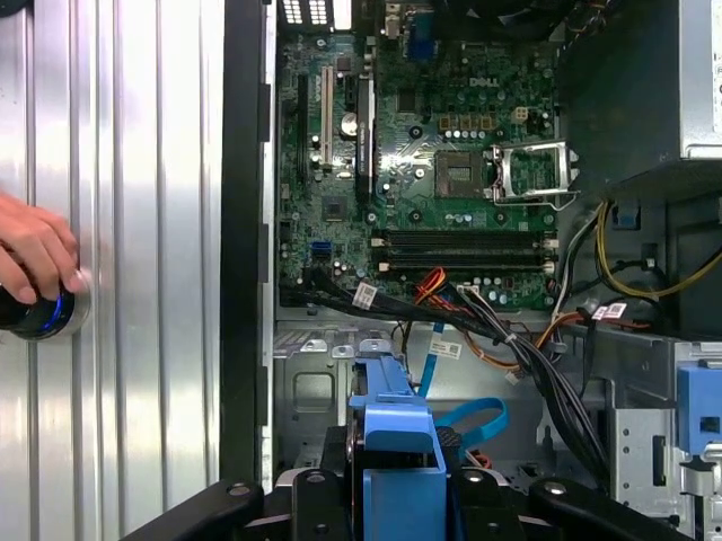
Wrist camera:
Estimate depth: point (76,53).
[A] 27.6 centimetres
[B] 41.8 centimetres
B
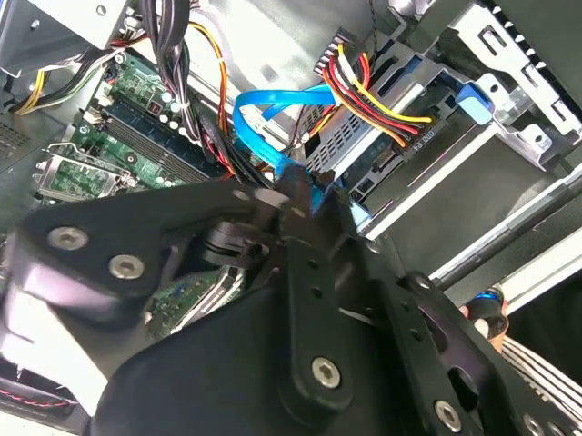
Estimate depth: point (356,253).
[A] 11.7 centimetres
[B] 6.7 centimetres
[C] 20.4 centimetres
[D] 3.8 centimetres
A
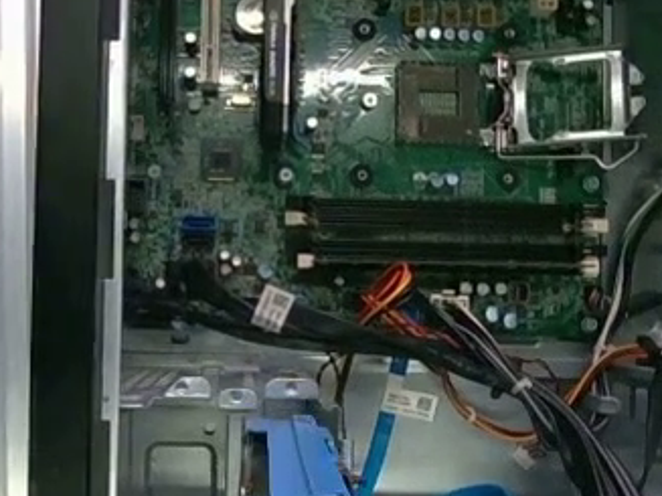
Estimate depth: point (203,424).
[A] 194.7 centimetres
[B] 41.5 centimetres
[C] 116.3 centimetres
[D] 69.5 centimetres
B
